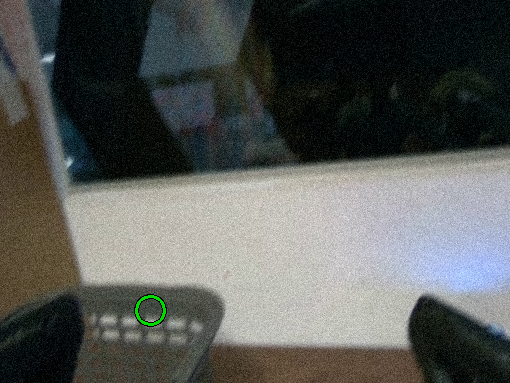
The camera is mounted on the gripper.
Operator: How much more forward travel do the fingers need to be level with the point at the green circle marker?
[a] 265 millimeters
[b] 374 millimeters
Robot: a
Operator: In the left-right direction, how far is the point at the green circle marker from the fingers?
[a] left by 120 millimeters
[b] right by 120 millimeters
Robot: a
